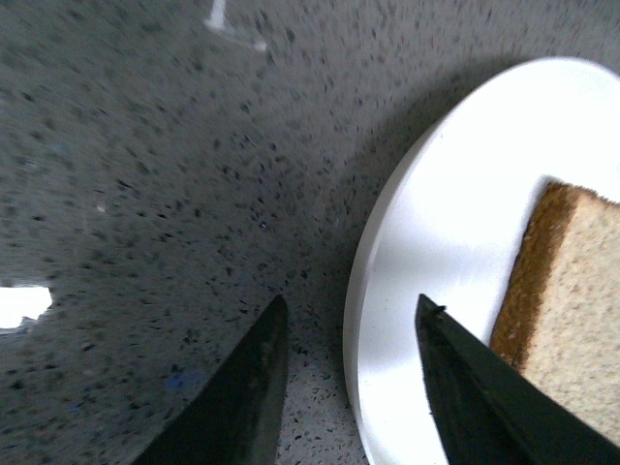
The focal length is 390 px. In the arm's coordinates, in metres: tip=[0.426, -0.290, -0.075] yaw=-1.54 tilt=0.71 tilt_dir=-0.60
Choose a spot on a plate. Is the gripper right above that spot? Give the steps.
Plate: pixel (442, 236)
Spot straight below the gripper: (312, 299)
Offset right in the image ≈ 0.047 m
Offset up in the image ≈ 0.022 m
Image right, in the arm's axes = (cos(yaw), sin(yaw)) = (cos(-1.54), sin(-1.54)) = (0.031, -1.000)
Image up, in the arm's axes = (-sin(yaw), cos(yaw)) = (1.000, 0.031)
Move = offset right × image right + offset up × image up = 0.047 × (0.031, -1.000) + 0.022 × (1.000, 0.031) = (0.023, -0.046) m
Goal = tip + move = (0.426, -0.290) + (0.023, -0.046) = (0.449, -0.336) m
Length of the move = √(0.023² + (-0.046)²) = 0.051 m
Lined up (within 0.02 m)? 0.051 ≥ 0.02, so no
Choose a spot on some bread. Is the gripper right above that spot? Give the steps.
Bread: pixel (556, 331)
Spot straight below the gripper: (312, 299)
Offset right in the image ≈ 0.091 m
Offset up in the image ≈ -0.013 m
Image right, in the arm's axes = (cos(yaw), sin(yaw)) = (cos(-1.54), sin(-1.54)) = (0.031, -1.000)
Image up, in the arm's axes = (-sin(yaw), cos(yaw)) = (1.000, 0.031)
Move = offset right × image right + offset up × image up = 0.091 × (0.031, -1.000) + (-0.013) × (1.000, 0.031) = (-0.010, -0.091) m
Goal = tip + move = (0.426, -0.290) + (-0.010, -0.091) = (0.416, -0.381) m
Length of the move = √((-0.010)² + (-0.091)²) = 0.092 m
Lined up (within 0.02 m)? 0.092 ≥ 0.02, so no
